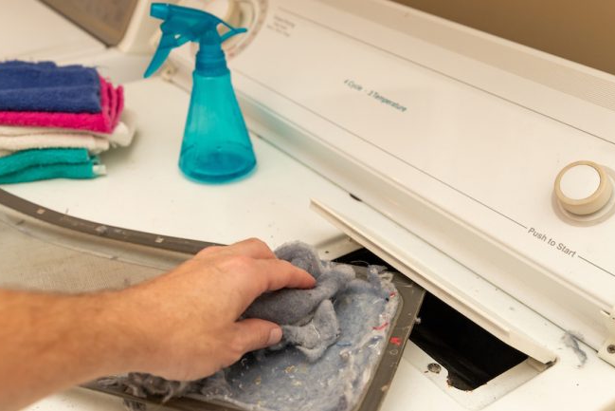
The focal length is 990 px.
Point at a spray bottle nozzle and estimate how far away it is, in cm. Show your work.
Pixel: (186, 30)
Edges: (162, 35), (245, 28)
Apparent size = sqrt((245 - 162)^2 + (35 - 28)^2) = 83 px
Real size ≈ 8.3 cm
Distance = focal length * real size / apparent size = 990 * 8.3 / 83 = 99.0 cm
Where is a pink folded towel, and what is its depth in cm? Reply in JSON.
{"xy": [64, 119], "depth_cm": 102.5}
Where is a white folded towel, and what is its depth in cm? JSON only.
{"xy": [51, 139], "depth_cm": 103.0}
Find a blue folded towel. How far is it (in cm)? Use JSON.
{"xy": [29, 87], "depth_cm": 104.9}
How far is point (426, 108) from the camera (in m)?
0.961
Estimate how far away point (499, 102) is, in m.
0.916
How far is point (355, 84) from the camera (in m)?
1.022
